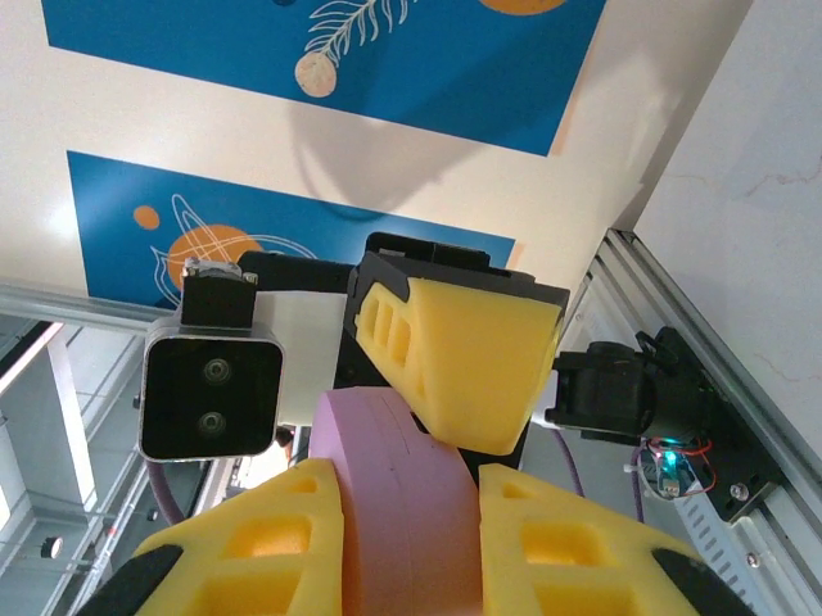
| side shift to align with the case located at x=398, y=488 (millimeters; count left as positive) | +3 |
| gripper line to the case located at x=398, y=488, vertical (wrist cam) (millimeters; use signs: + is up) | +11 |
